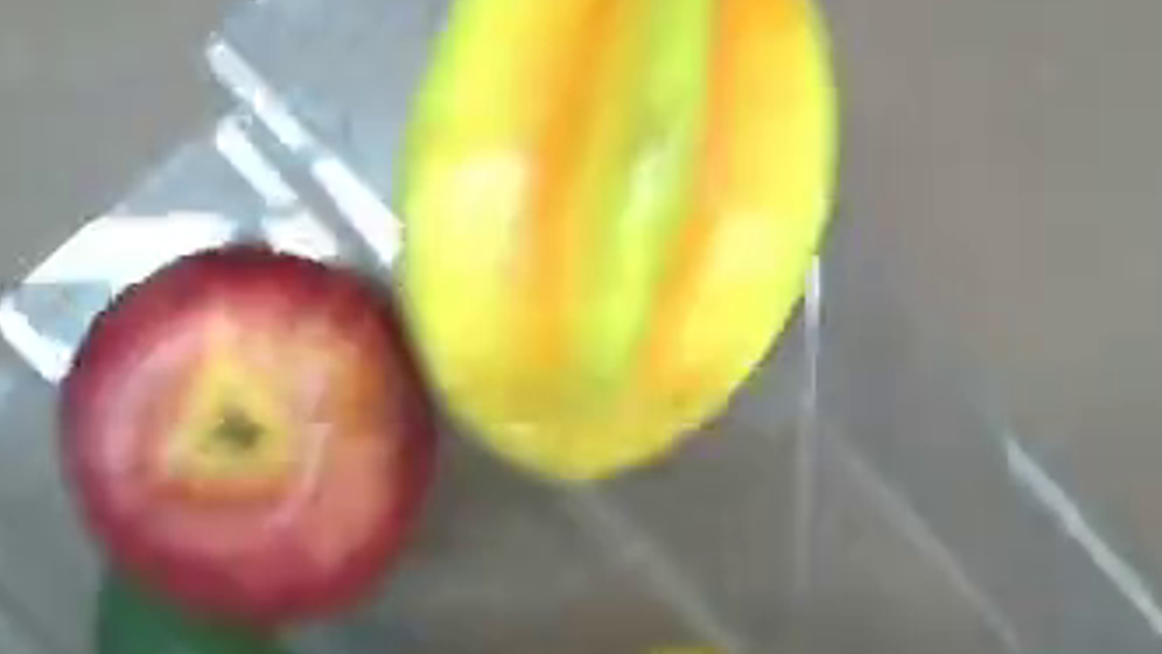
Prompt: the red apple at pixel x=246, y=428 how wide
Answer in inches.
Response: 2.9 in

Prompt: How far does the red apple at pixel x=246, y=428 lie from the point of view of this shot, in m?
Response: 0.263 m

